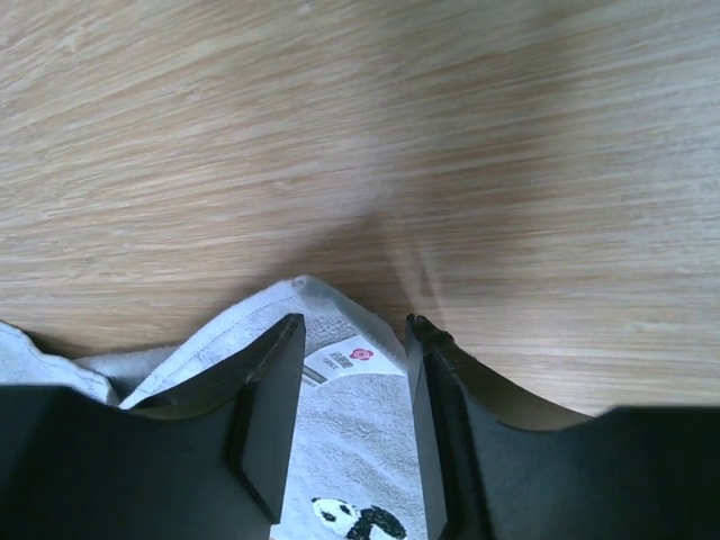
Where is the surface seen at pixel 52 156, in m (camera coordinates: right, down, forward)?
(-0.145, -0.053, 0.205)

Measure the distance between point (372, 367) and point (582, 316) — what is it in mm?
79

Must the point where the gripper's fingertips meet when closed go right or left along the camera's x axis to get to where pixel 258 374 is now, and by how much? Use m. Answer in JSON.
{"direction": "left", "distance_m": 0.018}

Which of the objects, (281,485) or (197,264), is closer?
(281,485)

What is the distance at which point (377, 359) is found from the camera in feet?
0.56

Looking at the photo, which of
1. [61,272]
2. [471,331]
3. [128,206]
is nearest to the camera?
[471,331]

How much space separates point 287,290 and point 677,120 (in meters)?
0.13

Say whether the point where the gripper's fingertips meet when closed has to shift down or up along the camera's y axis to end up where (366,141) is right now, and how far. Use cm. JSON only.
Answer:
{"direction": "up", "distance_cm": 5.9}

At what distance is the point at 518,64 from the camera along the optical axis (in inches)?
4.42

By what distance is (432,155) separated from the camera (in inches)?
5.25

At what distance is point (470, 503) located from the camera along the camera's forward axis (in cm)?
6.7

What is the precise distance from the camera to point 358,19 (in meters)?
0.12

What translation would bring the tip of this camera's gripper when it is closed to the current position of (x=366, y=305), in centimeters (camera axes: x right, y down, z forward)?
(0.5, -0.4, 2.5)

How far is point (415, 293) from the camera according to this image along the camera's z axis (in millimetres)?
162

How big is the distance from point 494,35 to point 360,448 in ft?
0.60

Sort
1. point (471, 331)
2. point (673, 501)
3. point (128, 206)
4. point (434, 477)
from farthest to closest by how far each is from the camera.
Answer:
point (128, 206) > point (471, 331) > point (434, 477) > point (673, 501)

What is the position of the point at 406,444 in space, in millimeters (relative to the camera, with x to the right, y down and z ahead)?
(21, 80, 202)

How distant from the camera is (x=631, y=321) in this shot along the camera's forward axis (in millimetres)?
135

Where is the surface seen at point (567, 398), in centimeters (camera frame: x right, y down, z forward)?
(7.5, 4.7, 15.9)

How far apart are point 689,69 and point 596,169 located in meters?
0.03

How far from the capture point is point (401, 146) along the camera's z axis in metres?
0.14

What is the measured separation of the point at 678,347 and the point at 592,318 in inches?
1.01

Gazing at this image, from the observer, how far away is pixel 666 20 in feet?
0.32

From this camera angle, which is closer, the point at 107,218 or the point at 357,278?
the point at 357,278

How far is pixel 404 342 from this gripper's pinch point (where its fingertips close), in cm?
3.4

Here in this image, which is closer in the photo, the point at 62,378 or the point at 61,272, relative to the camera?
the point at 61,272

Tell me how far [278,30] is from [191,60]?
3.7cm
